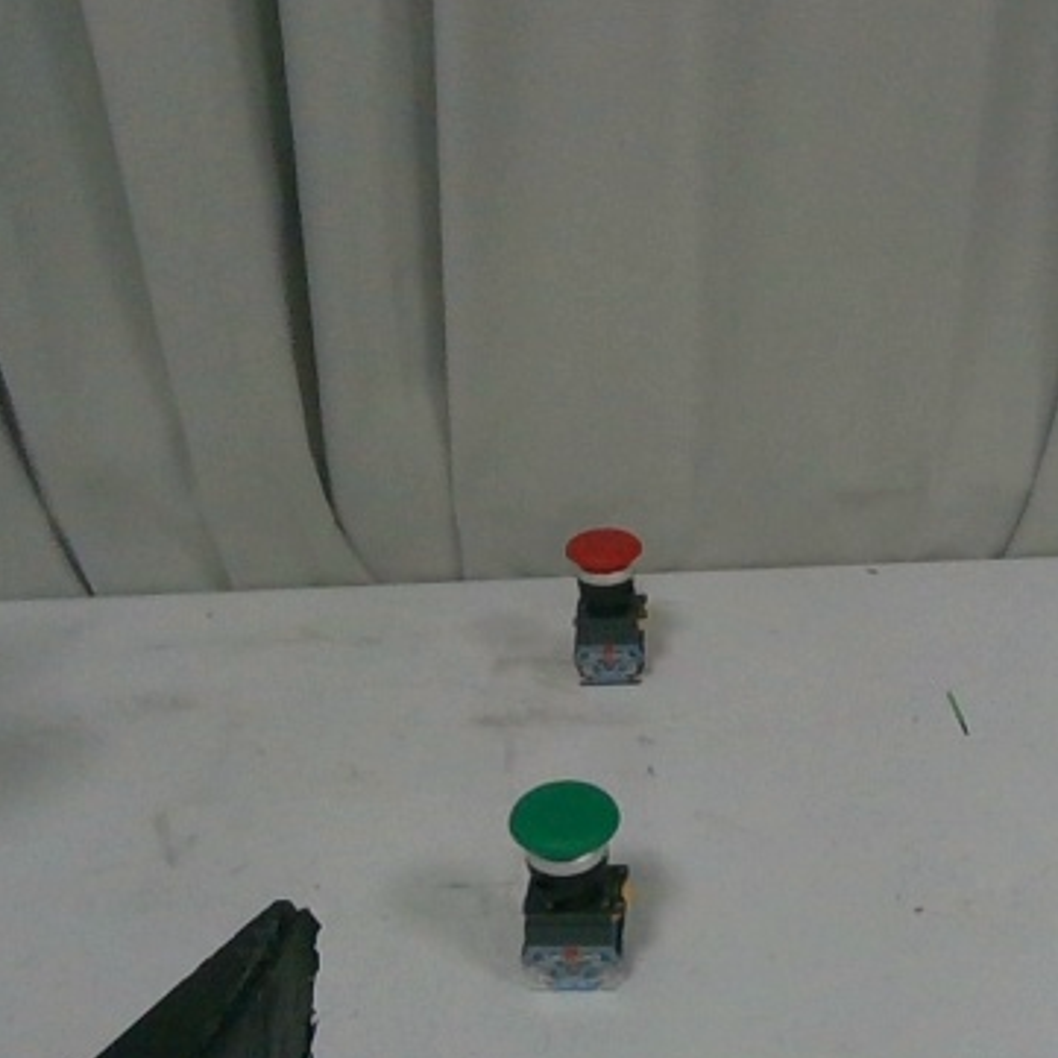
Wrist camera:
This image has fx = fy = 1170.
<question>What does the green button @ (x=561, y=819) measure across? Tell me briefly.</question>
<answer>For the green button @ (x=561, y=819), the width is 1.4 in.</answer>
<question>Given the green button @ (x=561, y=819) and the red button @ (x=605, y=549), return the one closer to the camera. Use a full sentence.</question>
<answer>Of the two, the green button @ (x=561, y=819) and the red button @ (x=605, y=549), the one nearest the camera is the green button.</answer>
